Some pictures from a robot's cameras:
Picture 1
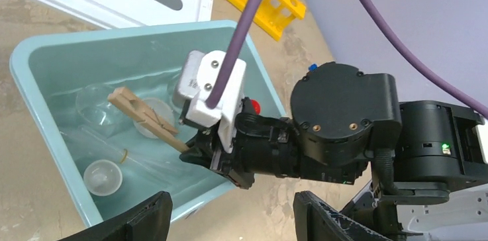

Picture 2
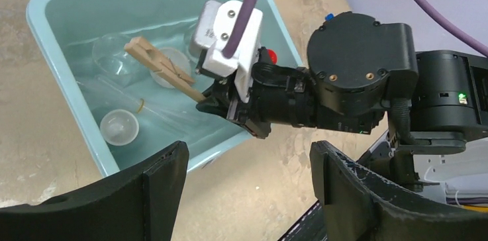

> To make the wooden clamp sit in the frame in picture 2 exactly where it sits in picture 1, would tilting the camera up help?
yes
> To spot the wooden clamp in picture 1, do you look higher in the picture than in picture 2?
no
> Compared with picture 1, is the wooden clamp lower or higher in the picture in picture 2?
higher
